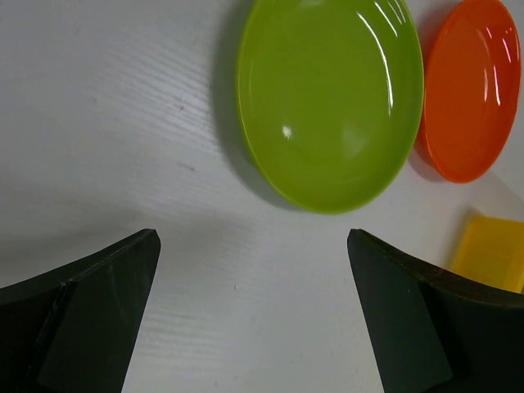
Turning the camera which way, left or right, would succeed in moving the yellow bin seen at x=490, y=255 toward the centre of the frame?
right
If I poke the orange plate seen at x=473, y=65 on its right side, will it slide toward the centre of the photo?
yes
